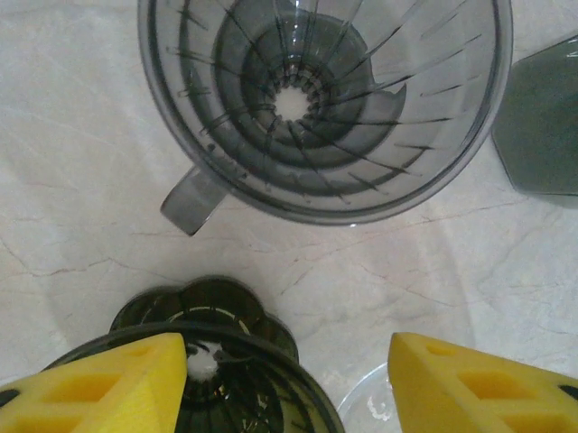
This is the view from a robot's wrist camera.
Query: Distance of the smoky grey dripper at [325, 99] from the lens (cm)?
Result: ~16.7 cm
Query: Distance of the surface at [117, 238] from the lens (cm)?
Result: ~17.1 cm
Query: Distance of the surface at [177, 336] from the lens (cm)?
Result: ~8.8 cm
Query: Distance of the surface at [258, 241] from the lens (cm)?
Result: ~18.0 cm
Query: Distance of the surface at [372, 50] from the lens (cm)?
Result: ~14.1 cm
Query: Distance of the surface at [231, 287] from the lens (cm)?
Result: ~17.2 cm
